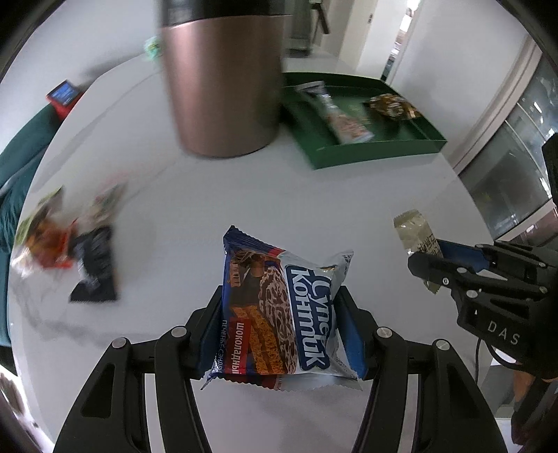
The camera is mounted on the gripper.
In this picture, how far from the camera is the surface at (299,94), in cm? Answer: 31.8 cm
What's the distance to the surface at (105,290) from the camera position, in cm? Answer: 14.3 cm
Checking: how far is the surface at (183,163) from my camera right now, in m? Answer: 0.227 m
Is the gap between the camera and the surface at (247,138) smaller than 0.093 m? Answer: No
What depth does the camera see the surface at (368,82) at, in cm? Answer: 36.0 cm
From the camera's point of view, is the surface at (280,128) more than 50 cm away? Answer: No
